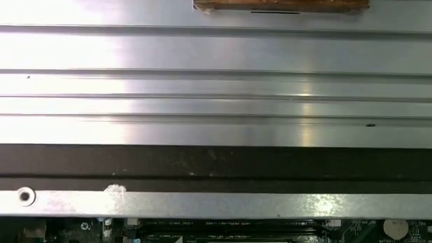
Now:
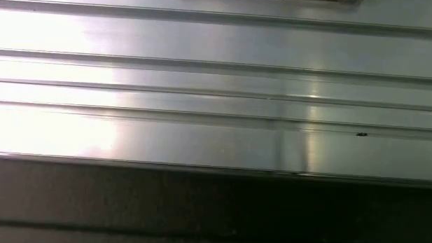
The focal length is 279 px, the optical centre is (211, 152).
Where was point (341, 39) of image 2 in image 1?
[347, 45]
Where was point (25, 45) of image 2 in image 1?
[77, 62]
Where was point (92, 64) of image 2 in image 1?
[135, 76]
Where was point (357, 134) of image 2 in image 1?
[366, 125]
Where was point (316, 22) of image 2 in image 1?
[326, 31]
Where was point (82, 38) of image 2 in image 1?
[126, 54]
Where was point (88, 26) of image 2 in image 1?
[130, 43]
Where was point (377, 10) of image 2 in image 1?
[377, 19]
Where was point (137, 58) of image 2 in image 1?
[174, 69]
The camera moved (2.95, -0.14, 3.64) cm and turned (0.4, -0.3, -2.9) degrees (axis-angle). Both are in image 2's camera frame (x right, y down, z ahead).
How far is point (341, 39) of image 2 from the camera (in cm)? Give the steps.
In image 1: (347, 45)
Lens distortion: small
Corrected for the turn = (347, 45) rotated by (-0.4, 0.3, 2.9) degrees = (354, 54)
Shift in y = 54 - 39 = 15 px
Pixels from centre = 54 - 152 = -98 px
Depth = (focal length · move down - pixels from centre · move ahead) / shift = (279 · (-0.14) - (-98) · 3.64) / 15 = (-39.06 - (-356.72)) / 15 = 317.66 / 15 = 21.2 cm
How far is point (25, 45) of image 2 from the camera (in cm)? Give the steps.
In image 1: (77, 62)
Lens distortion: small
Corrected for the turn = (77, 62) rotated by (-0.4, 0.3, 2.9) degrees = (84, 58)
Shift in x = 84 - 25 = 59 px
Pixels from centre = 84 - 211 = -127 px
Depth = (focal length · move right - pixels from centre · move ahead) / shift = (279 · 2.95 - (-127) · 3.64) / 59 = (823.05 - (-462.28)) / 59 = 1285.33 / 59 = 21.8 cm
